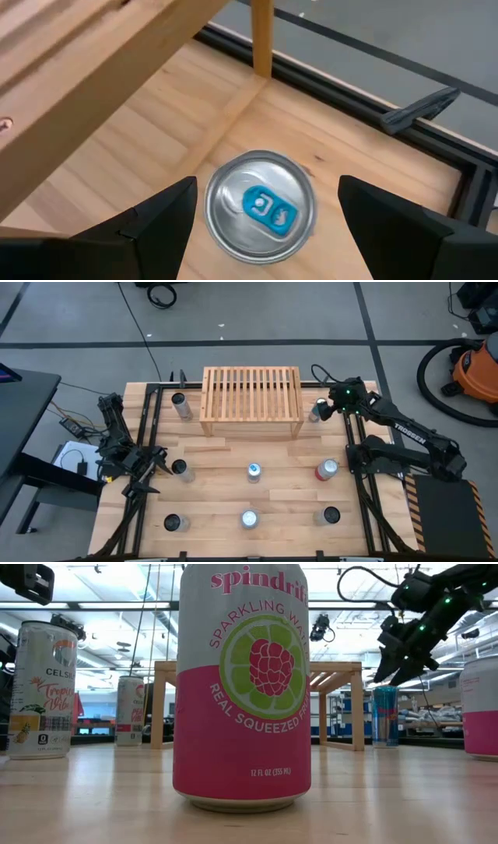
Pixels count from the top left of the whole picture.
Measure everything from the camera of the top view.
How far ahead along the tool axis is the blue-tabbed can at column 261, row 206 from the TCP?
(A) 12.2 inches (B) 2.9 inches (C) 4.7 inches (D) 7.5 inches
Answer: (B)
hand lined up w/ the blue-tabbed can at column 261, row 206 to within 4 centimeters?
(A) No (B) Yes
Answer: (A)
